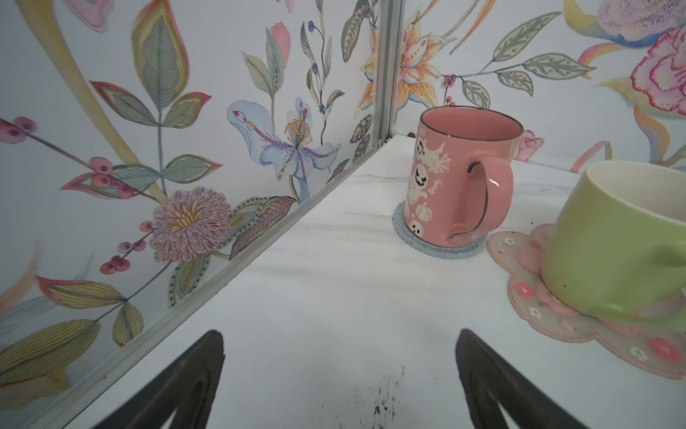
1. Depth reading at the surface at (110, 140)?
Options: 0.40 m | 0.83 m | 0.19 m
0.19 m
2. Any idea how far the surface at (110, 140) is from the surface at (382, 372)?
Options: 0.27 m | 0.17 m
0.27 m
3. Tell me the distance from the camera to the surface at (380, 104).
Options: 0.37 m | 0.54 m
0.54 m
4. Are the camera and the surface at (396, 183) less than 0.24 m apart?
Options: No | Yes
No
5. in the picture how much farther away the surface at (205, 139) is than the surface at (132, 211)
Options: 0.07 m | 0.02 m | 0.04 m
0.04 m
